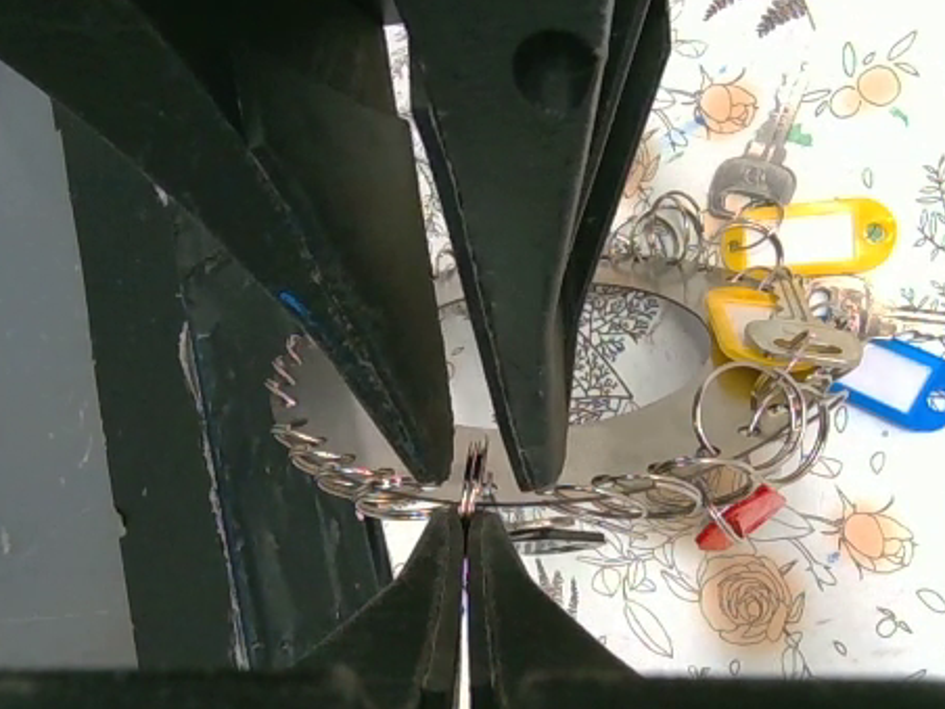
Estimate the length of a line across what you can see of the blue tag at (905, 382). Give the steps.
True span ≈ 2.3 cm
Endpoints: (887, 423), (920, 349)
Span in the image = √((920 - 887)² + (423 - 349)²) = 81 px
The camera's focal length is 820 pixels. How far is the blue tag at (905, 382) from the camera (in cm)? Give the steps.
Distance = focal length · true span / span in the image = 820 · 2.3 / 81 = 23.3 cm
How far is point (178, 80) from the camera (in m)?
0.080
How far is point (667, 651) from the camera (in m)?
0.248
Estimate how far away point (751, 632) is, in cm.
23.9
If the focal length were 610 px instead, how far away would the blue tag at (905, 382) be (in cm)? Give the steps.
Distance = focal length · true span / span in the image = 610 · 2.3 / 81 = 17.3 cm
